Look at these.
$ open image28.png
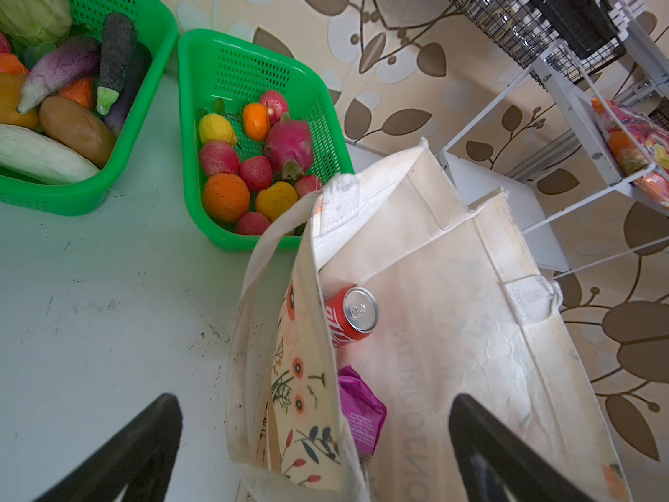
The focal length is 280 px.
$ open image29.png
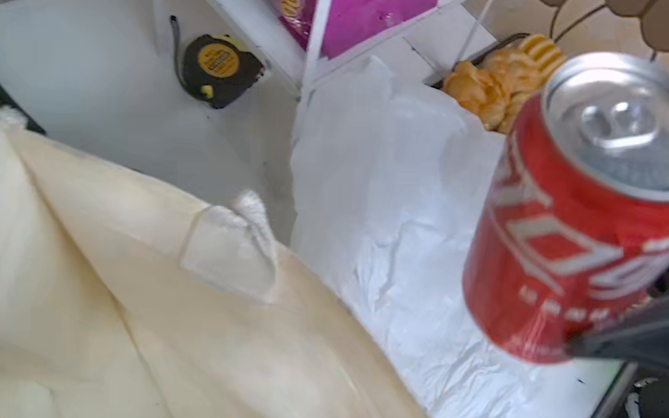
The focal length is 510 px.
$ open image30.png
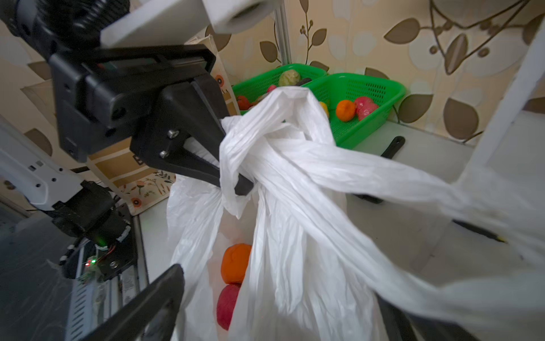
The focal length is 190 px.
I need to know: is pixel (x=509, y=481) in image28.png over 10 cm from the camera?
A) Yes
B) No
B
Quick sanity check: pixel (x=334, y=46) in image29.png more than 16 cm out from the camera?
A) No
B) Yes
B
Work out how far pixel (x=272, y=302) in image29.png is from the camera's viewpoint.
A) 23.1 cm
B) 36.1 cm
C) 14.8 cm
A
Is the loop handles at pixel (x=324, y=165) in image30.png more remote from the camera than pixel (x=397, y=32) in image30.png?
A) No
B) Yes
A
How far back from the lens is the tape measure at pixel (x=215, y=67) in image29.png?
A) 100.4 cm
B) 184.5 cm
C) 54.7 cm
C
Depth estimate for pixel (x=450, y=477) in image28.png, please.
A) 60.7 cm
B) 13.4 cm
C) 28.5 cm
C
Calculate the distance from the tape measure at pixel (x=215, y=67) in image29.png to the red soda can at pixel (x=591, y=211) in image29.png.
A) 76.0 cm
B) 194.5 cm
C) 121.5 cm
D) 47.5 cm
D
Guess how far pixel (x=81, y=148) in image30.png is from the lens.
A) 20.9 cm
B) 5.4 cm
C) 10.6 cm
C
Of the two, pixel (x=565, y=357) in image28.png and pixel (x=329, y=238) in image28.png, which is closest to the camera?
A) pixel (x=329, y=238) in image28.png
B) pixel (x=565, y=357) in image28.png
A
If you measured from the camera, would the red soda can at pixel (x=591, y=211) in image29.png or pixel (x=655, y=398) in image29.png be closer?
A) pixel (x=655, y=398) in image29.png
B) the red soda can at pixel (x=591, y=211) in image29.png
B
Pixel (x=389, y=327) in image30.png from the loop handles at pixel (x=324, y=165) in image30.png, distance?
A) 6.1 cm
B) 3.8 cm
A
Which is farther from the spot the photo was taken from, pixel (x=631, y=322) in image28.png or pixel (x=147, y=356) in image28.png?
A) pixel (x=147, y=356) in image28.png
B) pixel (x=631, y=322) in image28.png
B
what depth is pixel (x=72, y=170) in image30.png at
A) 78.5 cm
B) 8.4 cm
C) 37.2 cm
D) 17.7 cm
C
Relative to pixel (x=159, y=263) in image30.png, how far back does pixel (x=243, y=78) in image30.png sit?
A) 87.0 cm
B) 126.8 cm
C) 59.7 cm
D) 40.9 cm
D
